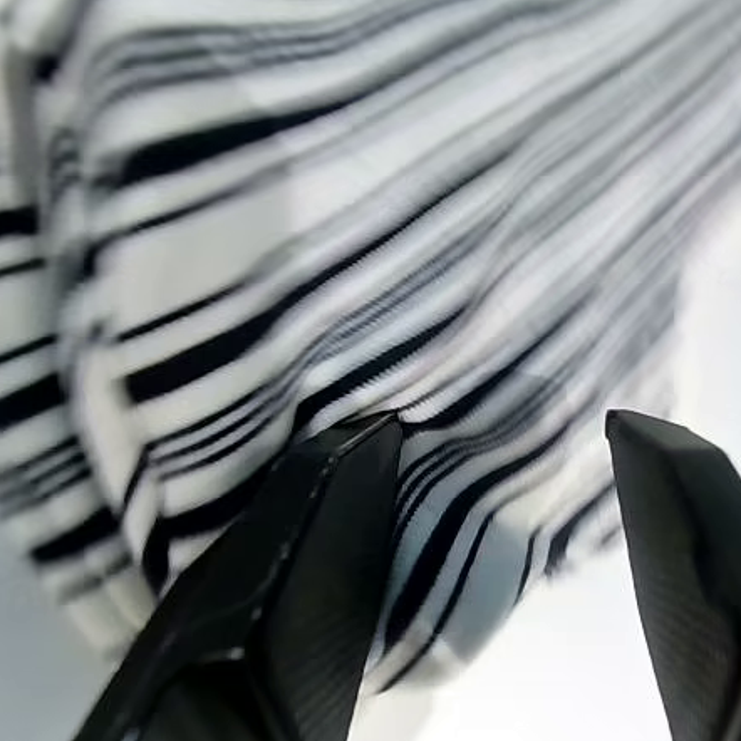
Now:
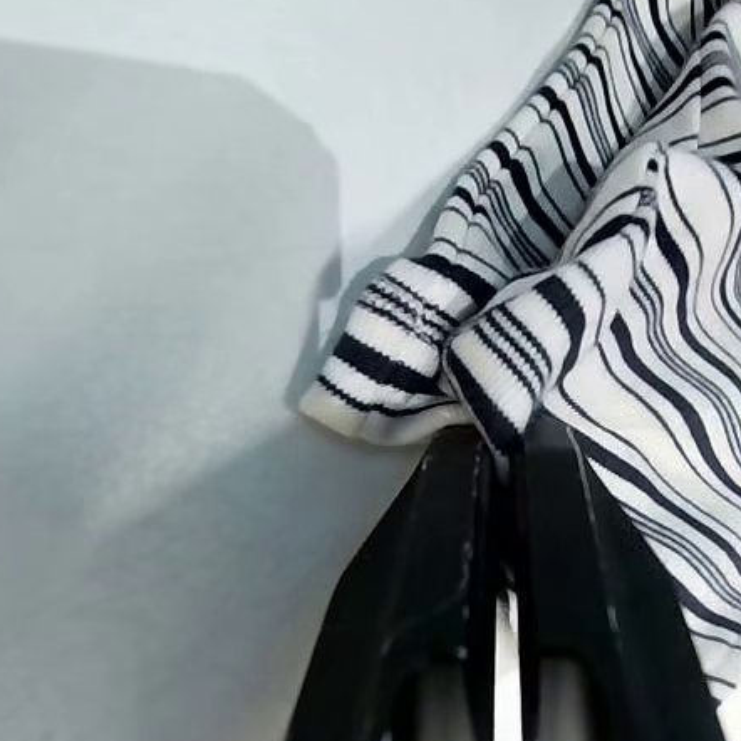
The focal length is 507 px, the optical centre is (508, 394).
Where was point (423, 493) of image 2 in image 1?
on the gripper
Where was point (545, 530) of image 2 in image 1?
on the gripper
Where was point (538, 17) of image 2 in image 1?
out of view
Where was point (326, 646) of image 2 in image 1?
on the gripper
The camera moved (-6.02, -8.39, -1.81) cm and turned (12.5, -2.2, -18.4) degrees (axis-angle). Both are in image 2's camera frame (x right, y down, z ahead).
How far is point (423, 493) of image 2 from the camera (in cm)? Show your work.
Match in image 1: it moves with the camera, so can't triangulate
Depth by eye ≈ 6.8 cm
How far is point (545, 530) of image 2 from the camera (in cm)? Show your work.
Match in image 1: it moves with the camera, so can't triangulate
Depth by eye ≈ 6.5 cm
